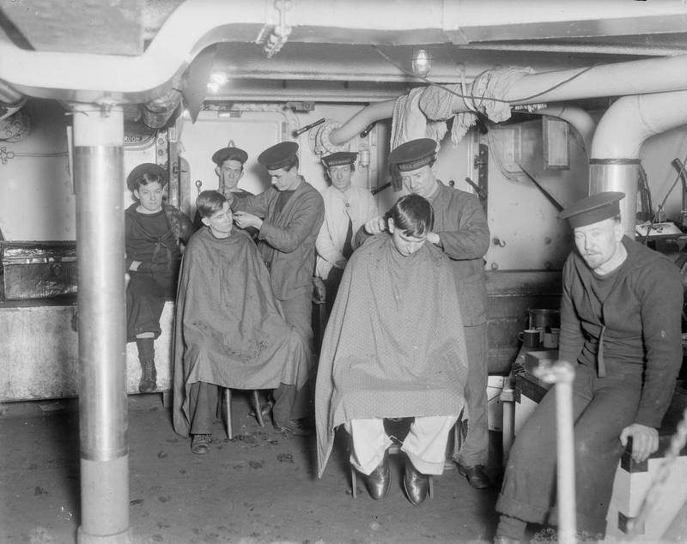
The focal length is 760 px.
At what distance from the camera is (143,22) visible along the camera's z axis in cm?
254

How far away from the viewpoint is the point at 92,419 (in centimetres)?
285

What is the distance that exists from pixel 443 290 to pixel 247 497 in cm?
138

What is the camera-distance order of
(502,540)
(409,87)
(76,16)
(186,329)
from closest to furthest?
(76,16), (502,540), (186,329), (409,87)

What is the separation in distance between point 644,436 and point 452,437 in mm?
1421

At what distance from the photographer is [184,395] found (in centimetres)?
441

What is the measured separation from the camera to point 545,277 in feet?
19.5

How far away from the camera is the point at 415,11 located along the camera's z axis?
9.14 ft

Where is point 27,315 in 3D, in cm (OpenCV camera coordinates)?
(-205, 28, 493)

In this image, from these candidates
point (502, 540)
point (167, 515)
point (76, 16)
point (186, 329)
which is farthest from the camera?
point (186, 329)

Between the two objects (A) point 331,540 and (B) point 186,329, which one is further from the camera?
(B) point 186,329

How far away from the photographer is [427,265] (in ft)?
12.3

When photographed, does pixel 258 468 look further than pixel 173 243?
No

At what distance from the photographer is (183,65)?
264 cm

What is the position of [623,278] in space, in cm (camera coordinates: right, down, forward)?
(106, 2, 288)

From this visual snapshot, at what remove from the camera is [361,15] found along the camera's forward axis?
2.73 metres

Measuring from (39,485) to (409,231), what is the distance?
223 cm

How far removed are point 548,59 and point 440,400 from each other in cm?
247

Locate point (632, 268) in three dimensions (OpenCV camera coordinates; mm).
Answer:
(1089, -15, 2865)

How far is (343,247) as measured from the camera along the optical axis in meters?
5.40

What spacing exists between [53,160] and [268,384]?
2624 mm

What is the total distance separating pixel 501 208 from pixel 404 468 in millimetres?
3331

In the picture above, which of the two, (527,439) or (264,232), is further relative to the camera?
(264,232)
